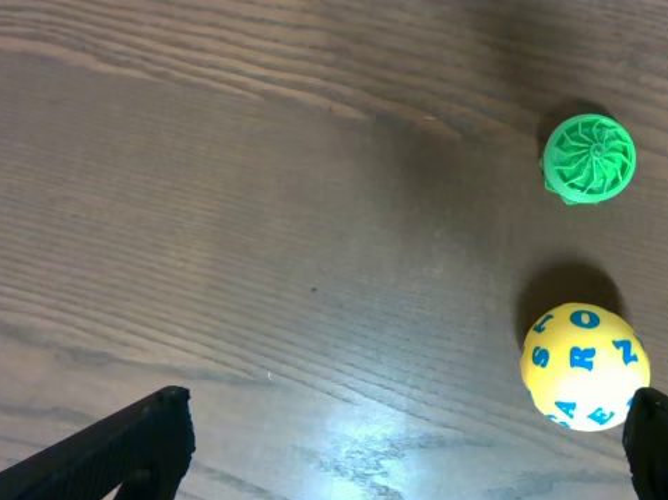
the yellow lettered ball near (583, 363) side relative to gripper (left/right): right
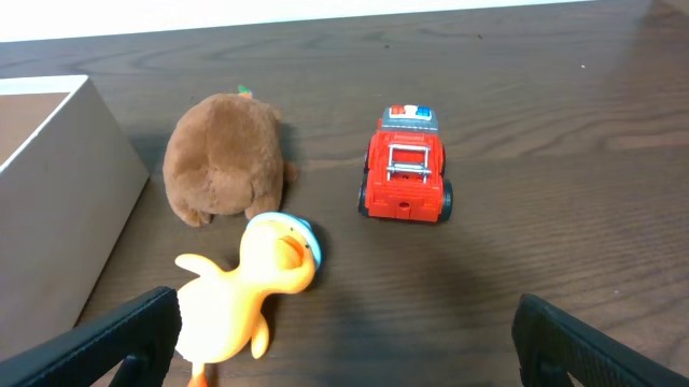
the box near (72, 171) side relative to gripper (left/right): left
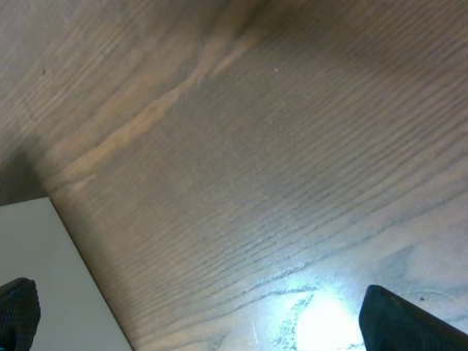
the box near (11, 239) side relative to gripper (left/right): left
